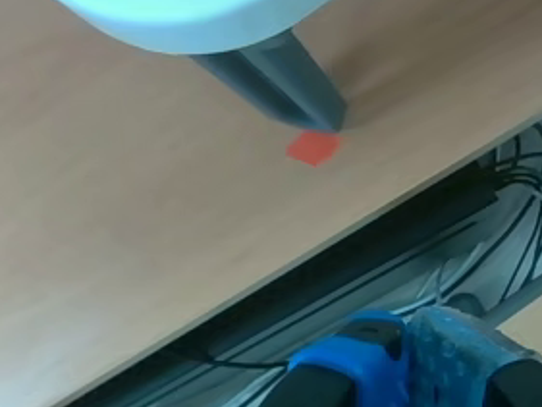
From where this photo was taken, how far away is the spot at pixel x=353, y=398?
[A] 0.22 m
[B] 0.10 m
[B]
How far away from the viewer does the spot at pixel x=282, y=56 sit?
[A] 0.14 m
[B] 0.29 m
[B]
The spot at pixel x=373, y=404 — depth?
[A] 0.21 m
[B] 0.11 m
[B]
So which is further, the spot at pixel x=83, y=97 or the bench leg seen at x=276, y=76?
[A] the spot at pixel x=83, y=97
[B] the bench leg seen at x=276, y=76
[A]
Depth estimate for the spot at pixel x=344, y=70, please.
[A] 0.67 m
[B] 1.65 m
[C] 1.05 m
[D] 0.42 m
[D]
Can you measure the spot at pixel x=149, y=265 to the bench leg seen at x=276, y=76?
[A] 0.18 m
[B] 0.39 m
[A]
